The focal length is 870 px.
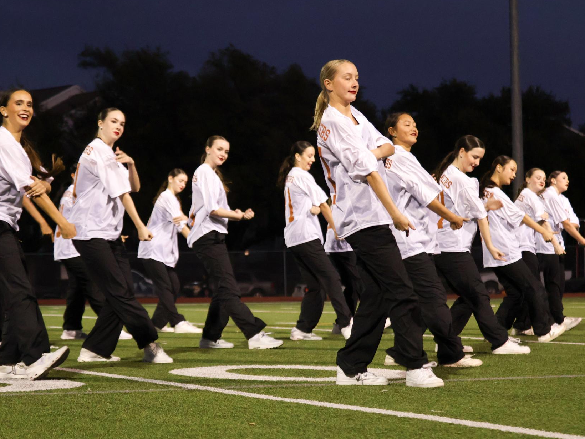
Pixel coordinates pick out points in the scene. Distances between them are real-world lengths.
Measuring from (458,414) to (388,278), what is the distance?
118 centimetres

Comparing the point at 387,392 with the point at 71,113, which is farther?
the point at 71,113

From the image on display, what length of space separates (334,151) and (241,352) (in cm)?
351

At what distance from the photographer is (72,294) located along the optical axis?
10.6m

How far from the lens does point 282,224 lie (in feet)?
124

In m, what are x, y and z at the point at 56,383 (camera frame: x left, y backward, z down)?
(1.63, -5.99, 1.13)

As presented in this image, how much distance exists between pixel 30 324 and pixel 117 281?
1.04 meters

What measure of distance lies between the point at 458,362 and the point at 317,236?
3070mm

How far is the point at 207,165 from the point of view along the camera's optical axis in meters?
9.04

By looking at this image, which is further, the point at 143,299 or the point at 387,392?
the point at 143,299

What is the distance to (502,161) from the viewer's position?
9365 millimetres

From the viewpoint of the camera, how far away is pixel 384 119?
1616 inches

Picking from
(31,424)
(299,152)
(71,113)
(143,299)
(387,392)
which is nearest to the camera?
(31,424)

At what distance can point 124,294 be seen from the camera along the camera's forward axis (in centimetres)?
707

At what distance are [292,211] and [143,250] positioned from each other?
2873 mm

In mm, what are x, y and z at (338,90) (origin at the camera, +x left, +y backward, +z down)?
(-302, -5727, -851)

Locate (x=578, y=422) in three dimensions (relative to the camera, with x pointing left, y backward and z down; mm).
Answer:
(-1390, -4219, 986)

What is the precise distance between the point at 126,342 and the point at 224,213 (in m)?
2.40

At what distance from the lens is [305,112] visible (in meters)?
38.7

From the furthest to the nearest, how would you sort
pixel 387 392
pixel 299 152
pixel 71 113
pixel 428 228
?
pixel 71 113 > pixel 299 152 > pixel 428 228 > pixel 387 392

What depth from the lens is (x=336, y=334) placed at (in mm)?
10689

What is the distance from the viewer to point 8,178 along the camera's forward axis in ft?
20.2

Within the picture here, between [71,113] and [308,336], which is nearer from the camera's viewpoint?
[308,336]
